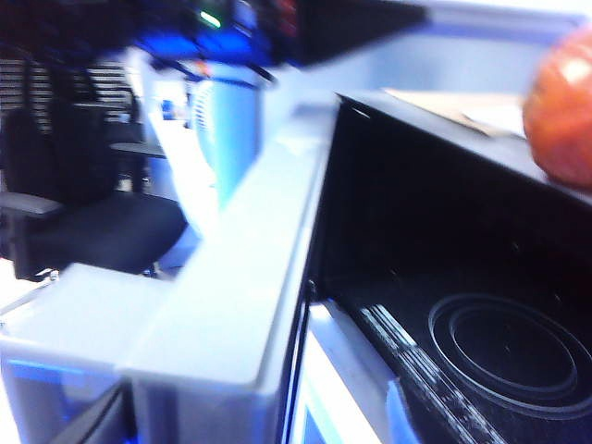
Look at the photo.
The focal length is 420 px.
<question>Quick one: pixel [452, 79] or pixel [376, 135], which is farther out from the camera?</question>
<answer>I'd go with pixel [452, 79].</answer>
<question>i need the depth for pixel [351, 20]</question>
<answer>Maybe 256 mm.</answer>
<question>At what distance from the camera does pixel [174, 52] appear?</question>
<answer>Depth: 297 mm.</answer>
